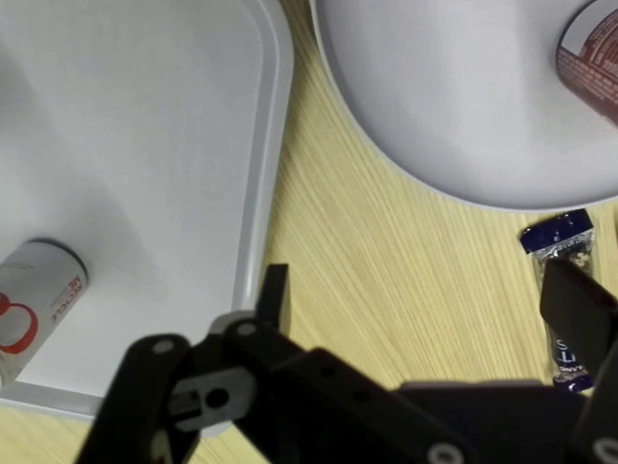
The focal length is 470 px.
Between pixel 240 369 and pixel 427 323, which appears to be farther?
pixel 427 323

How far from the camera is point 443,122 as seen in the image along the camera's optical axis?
11.10 inches

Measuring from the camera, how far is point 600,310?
12.1 cm

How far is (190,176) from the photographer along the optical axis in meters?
0.321

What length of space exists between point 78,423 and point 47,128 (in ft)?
1.049

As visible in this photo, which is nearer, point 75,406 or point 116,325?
point 116,325

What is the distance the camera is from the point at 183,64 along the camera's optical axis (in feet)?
0.923

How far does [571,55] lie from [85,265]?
1.163 ft

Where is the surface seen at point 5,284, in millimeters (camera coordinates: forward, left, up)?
(314, 197, -34)

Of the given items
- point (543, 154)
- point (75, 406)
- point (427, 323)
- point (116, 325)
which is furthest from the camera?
point (75, 406)

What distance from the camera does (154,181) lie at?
0.325m

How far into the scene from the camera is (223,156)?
310 mm

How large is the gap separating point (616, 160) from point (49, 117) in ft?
1.174

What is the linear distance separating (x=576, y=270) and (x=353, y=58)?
0.173 m

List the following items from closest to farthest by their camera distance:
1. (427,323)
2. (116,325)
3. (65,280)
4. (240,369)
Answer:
1. (240,369)
2. (65,280)
3. (427,323)
4. (116,325)

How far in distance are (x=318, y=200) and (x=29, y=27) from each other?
0.200 m

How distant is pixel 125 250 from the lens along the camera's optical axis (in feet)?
1.179

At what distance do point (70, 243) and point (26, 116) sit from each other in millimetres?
98

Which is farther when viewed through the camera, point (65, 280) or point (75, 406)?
point (75, 406)

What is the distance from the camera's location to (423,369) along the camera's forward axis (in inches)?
15.73

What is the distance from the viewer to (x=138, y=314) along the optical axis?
39.5 centimetres

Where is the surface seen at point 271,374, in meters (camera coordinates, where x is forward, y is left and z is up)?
(0.096, 0.008, -0.029)

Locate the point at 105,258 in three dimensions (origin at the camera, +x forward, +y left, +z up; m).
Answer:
(0.366, 0.155, -0.020)
